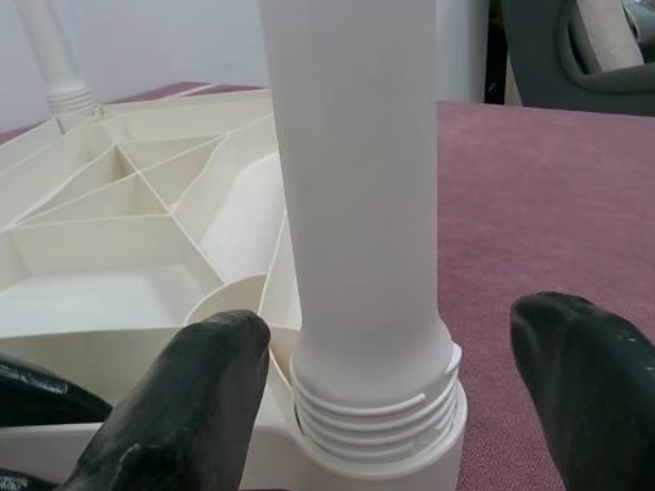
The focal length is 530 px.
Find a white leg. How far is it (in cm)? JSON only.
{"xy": [350, 45], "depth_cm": 9.4}
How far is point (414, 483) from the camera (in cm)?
14.0
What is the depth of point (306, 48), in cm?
9.6
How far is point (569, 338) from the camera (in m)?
0.082
